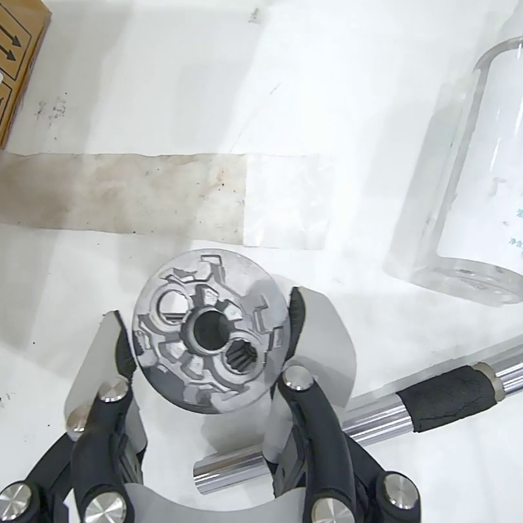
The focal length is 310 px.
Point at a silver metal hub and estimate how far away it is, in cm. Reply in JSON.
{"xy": [211, 332], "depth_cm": 10.9}
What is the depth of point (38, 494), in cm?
7.0
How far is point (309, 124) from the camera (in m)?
0.156
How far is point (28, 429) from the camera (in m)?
0.190
